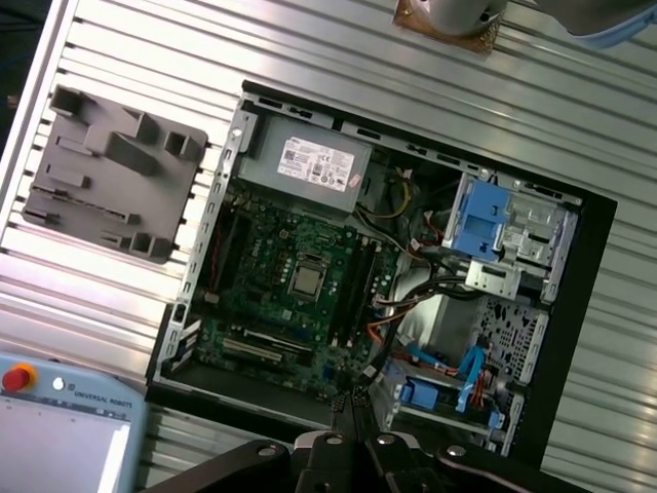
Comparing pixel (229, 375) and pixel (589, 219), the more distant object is pixel (229, 375).
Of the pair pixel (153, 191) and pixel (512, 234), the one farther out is pixel (153, 191).
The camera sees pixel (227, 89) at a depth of 601 millimetres.
